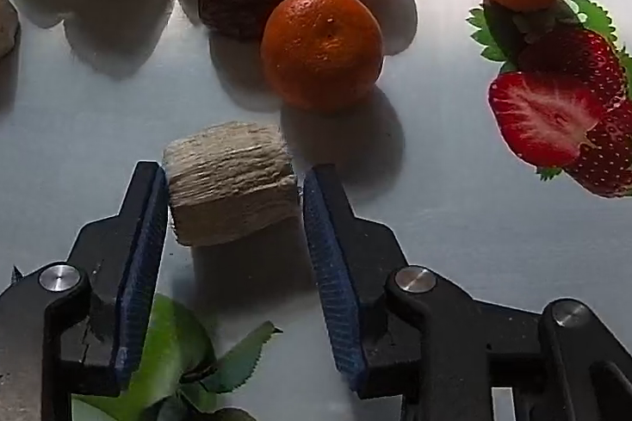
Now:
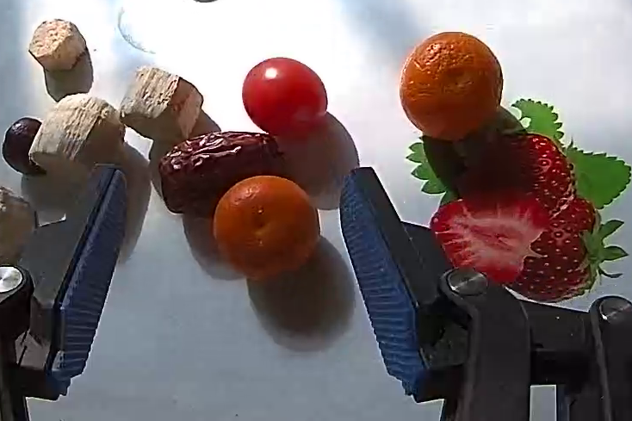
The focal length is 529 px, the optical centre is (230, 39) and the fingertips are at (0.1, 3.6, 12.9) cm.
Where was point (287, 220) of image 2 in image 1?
[355, 41]
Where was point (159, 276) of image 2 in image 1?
[174, 100]
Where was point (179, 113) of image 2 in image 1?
out of view
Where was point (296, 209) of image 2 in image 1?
[366, 32]
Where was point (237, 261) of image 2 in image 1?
[285, 79]
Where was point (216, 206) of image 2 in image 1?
[271, 12]
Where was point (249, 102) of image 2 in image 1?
out of view
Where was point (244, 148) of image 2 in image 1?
out of view
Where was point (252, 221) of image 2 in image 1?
[318, 31]
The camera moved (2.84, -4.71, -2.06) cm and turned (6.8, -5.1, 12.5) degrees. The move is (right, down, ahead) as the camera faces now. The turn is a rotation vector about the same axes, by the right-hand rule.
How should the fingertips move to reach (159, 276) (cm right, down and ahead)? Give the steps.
In image 1: (174, 100)
Lens distortion: too large to triangulate
Depth by eye ≈ 17.6 cm
Right of the camera ≈ -2.6 cm
Down from the camera ≈ 8.5 cm
Offset = (right, down, depth) - fingertips = (-2.6, 8.5, 17.6) - (0.1, 3.6, 12.9) = (-2.7, 4.9, 4.7) cm
Would the fingertips close on that exact spot? no
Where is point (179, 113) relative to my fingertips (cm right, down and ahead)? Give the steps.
In image 1: out of view, so can't triangulate
Depth by eye ≈ 19.4 cm
Right of the camera = (x - centre x) × depth / focal length = (179 - 230) × 19.4 / 529 = -1.9 cm
Down from the camera = (y - centre y) × depth / focal length = (113 - 39) × 19.4 / 529 = 2.7 cm
Offset = (right, down, depth) - fingertips = (-1.9, 2.7, 19.4) - (0.1, 3.6, 12.9) = (-2.0, -0.9, 6.5) cm
Would the fingertips close on that exact spot? no
